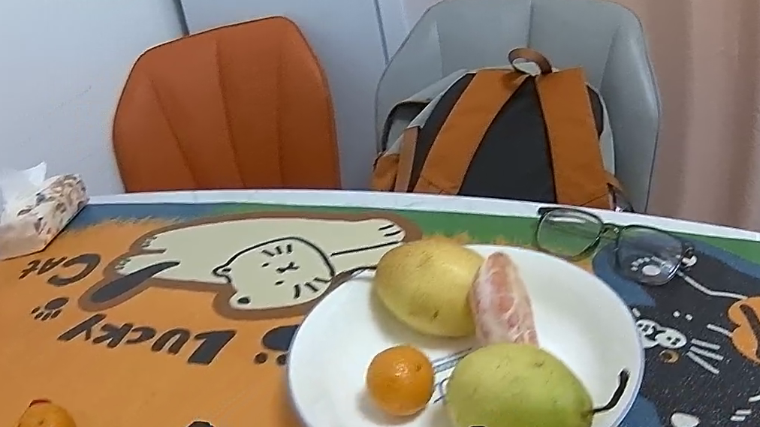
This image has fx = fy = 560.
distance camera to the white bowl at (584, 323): 323 millimeters.
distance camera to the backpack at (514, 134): 711 millimeters.
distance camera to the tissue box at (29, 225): 632 millimeters.
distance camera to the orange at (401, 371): 304 millimeters.
